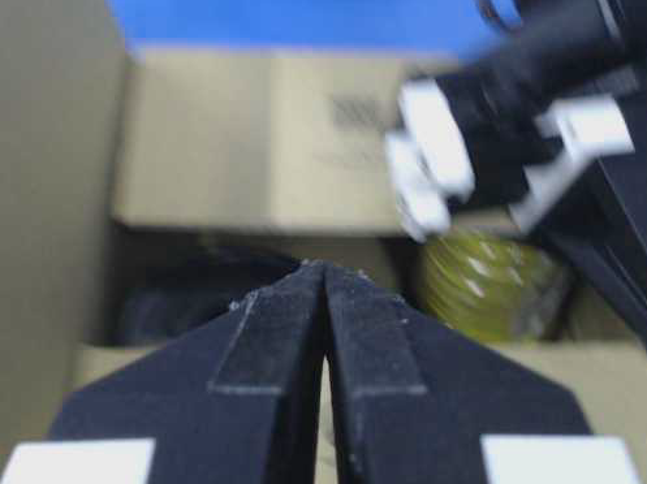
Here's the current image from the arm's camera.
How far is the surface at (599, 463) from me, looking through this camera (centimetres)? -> 8.0 cm
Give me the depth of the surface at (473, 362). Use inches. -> 4.1 in
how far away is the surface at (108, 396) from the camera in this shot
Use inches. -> 3.8 in
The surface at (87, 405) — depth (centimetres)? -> 9.4 cm
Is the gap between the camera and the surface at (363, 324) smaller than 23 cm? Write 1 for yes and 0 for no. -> 1
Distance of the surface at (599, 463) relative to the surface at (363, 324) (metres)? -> 0.047 m
